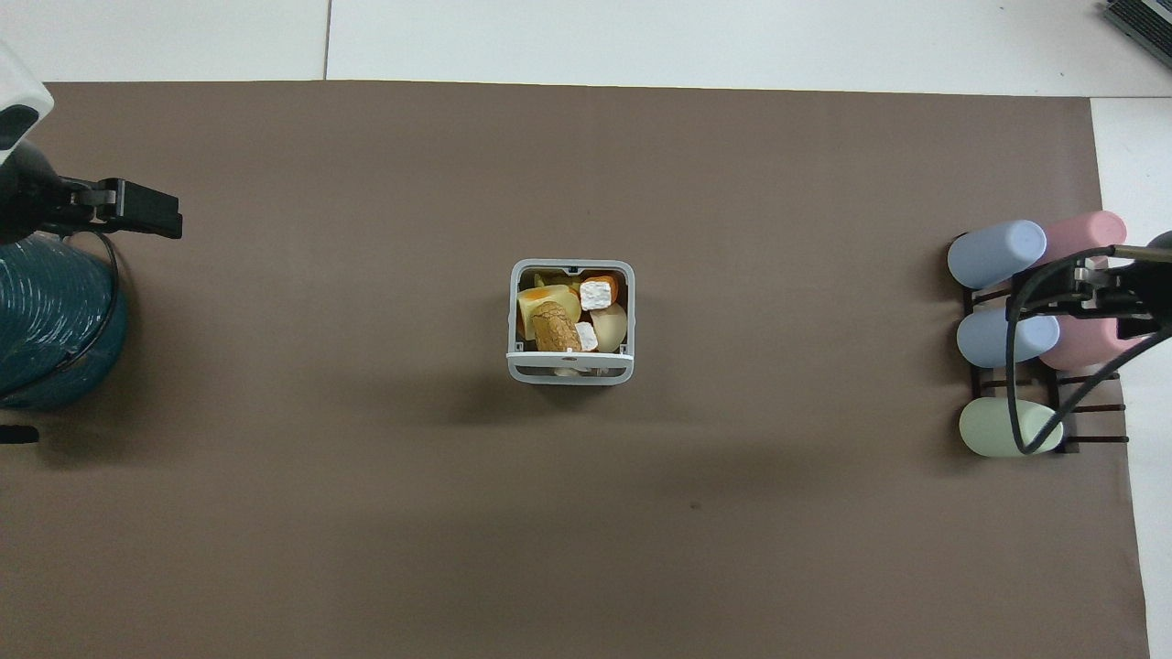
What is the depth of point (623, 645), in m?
0.82
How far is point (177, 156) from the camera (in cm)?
91.9
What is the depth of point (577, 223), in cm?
89.8
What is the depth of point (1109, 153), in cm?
92.6
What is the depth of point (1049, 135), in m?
0.93
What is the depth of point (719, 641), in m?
0.82
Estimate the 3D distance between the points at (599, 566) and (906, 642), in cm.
41.5
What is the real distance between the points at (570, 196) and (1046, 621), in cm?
85.9
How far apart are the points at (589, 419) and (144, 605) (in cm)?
62.7
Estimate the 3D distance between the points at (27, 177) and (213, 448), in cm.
53.9
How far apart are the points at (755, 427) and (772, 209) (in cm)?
31.4
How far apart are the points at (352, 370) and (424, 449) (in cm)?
14.9
